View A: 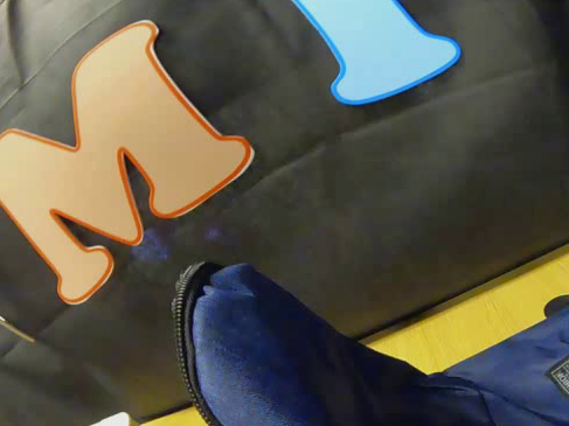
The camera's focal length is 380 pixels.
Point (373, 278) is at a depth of 47.3 centimetres.
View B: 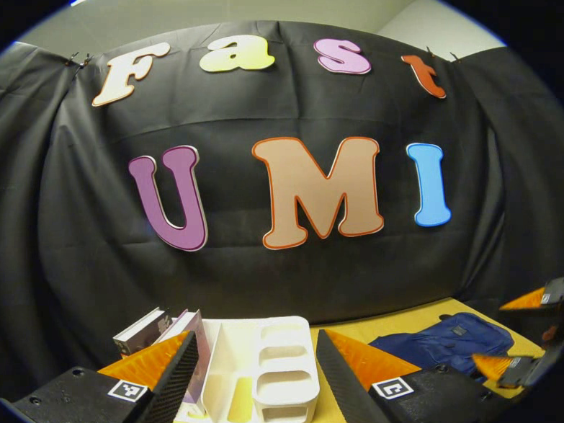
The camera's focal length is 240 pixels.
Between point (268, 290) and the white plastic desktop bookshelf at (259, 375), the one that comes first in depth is the white plastic desktop bookshelf at (259, 375).
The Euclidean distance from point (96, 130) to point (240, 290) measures 80.7 centimetres.
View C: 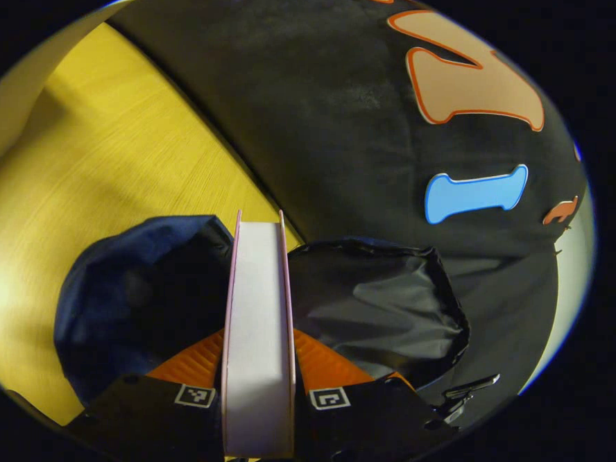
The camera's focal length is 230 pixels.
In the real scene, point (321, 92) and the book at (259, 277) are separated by 26.1 centimetres, point to point.
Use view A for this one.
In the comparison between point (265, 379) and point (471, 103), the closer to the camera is point (265, 379).
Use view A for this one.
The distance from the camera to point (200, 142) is 44.3 centimetres.
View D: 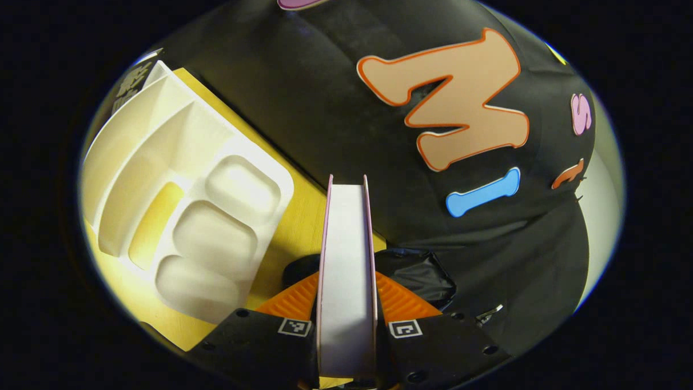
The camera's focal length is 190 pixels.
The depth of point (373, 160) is 40.4 centimetres.
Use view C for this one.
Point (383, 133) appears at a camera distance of 28.9 centimetres.
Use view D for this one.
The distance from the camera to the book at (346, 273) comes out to 10.6 centimetres.
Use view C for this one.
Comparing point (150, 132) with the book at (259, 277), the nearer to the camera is the book at (259, 277).
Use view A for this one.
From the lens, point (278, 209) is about 45.6 centimetres away.
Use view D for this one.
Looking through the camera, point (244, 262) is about 17.8 centimetres away.
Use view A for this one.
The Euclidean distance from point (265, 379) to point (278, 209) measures 36.1 centimetres.
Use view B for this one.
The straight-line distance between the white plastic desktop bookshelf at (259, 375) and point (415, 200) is 66.9 centimetres.
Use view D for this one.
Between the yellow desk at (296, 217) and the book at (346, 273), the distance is 40.7 centimetres.
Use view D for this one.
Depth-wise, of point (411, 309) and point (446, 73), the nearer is point (411, 309).
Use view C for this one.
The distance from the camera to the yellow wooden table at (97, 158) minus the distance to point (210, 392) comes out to 9.0 centimetres.
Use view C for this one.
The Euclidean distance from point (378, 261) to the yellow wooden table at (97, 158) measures 32.7 centimetres.
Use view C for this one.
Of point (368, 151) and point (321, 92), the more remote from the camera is point (368, 151).
